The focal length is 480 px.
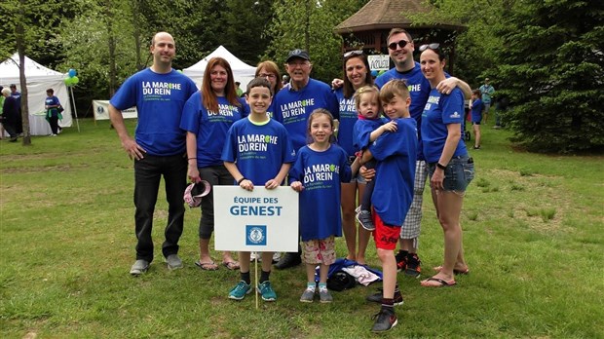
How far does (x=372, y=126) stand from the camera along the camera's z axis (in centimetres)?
348

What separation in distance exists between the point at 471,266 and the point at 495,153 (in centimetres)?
824

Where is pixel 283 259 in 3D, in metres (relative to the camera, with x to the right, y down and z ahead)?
(-0.18, 0.87, 4.68)

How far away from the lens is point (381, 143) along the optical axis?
3.32 m

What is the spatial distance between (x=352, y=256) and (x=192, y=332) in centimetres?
169

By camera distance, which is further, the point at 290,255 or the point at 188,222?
the point at 188,222

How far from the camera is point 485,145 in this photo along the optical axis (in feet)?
44.0

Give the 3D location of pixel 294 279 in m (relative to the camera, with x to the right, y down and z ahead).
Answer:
(-0.07, 0.98, 4.33)

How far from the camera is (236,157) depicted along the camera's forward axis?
3764mm

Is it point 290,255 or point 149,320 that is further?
point 290,255

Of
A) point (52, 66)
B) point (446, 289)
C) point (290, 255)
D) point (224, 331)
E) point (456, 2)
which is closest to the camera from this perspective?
point (224, 331)

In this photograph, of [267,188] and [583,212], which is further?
[583,212]

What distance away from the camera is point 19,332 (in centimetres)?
332

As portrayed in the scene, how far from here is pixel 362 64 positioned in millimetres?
3916

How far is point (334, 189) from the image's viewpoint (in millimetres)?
3693

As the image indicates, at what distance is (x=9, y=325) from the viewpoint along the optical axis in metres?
3.42

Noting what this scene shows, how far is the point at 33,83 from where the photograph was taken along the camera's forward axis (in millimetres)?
18500

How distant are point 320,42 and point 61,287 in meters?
19.3

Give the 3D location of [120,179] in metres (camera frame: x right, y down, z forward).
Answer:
(-3.53, 0.20, 9.40)

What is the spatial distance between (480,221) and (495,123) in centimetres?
1364

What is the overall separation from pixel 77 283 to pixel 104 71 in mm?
20881

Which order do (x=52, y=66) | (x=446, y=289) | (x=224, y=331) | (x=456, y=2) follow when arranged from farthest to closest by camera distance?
(x=52, y=66) → (x=456, y=2) → (x=446, y=289) → (x=224, y=331)

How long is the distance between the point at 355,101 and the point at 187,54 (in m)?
23.3
